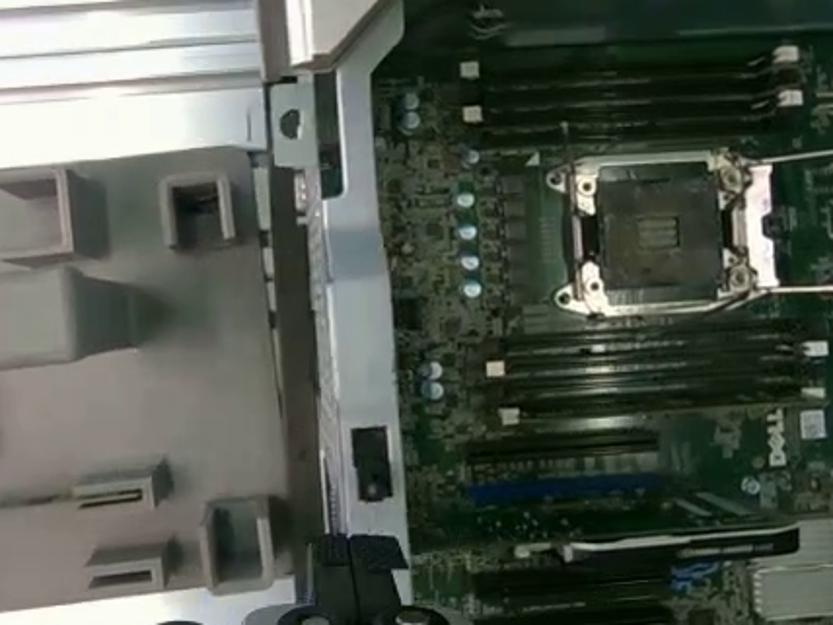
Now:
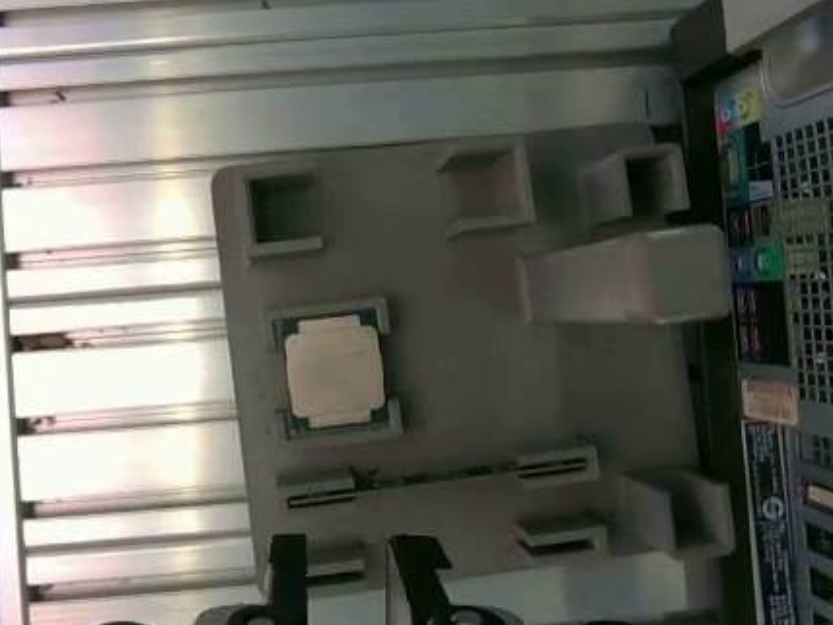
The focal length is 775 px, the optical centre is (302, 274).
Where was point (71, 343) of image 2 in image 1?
out of view
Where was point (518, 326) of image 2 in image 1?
[102, 353]
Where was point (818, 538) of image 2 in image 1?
hidden
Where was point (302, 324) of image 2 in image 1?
out of view
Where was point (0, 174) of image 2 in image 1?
out of view
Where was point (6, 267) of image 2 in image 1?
out of view
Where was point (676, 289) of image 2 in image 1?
[9, 329]
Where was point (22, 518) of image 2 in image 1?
out of view
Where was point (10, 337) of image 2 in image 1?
out of view
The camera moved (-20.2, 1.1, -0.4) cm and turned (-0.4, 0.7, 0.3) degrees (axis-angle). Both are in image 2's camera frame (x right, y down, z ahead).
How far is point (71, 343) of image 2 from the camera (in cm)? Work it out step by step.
In image 1: out of view, so can't triangulate
Depth by eye ≈ 37.1 cm
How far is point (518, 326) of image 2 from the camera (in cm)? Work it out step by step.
In image 1: (102, 353)
Lens distortion: small
Without the rotation = (102, 353) rotated by (0.4, -0.7, -0.3) degrees = (92, 349)
Shift in x = 92 - 518 = -426 px
Pixels from centre = 92 - 302 = -210 px
Depth = (focal length · move right - pixels from centre · move ahead) / shift = (775 · (-20.2) - (-210) · (-0.4)) / (-426) = (-15655 - 84) / (-426) = -15739 / (-426) = 36.9 cm
